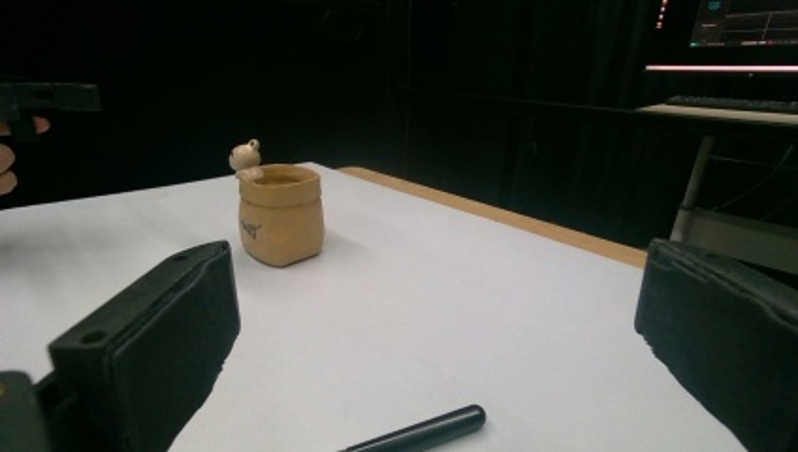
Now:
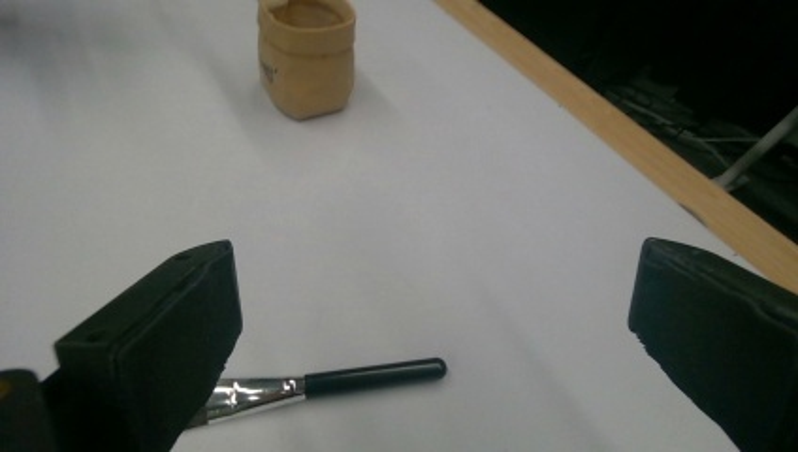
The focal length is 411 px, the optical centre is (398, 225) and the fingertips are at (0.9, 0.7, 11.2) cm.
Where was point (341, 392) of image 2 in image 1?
out of view
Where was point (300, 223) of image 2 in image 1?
[303, 335]
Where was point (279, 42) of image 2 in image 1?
[260, 199]
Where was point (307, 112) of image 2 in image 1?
[290, 258]
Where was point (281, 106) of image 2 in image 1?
[265, 258]
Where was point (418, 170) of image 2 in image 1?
[400, 282]
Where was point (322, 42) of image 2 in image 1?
[297, 193]
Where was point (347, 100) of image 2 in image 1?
[321, 248]
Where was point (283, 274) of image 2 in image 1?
[296, 374]
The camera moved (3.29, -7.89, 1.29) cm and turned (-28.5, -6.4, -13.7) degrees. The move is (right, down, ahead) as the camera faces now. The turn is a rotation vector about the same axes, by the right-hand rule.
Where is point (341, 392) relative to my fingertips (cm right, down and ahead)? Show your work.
In image 1: out of view, so can't triangulate
Estimated depth ~ 20.3 cm
Right of the camera = (x - centre x) * depth / focal length = (341 - 398) * 20.3 / 411 = -2.8 cm
Down from the camera = (y - centre y) * depth / focal length = (392 - 225) * 20.3 / 411 = 8.2 cm
Offset = (right, down, depth) - fingertips = (-2.8, 8.2, 20.3) - (0.9, 0.7, 11.2) = (-3.7, 7.5, 9.1) cm
Would closing now pinch that exact spot? no
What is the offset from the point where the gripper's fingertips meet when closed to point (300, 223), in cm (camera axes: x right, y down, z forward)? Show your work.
In image 1: (303, 335)
Lens distortion: small
With the camera's turn undone = (303, 335) rotated by (28.5, 6.4, 13.7) degrees = (352, 108)
Shift in y = 108 - 223 = -115 px
Pixels from centre = 108 - 225 = -117 px
Depth = (focal length * move down - pixels from centre * move ahead) / shift = (411 * (-7.89) - (-117) * 1.29) / (-115) = (-3242.79 - (-150.93)) / (-115) = -3091.86 / (-115) = 26.9 cm
Right of the camera = (x - centre x) * depth / focal length = (300 - 398) * 26.9 / 411 = -6.4 cm
Down from the camera = (y - centre y) * depth / focal length = (223 - 225) * 26.9 / 411 = -0.1 cm
Offset = (right, down, depth) - fingertips = (-6.4, -0.1, 26.9) - (0.9, 0.7, 11.2) = (-7.3, -0.8, 15.7) cm
Would closing now pinch that exact spot? no
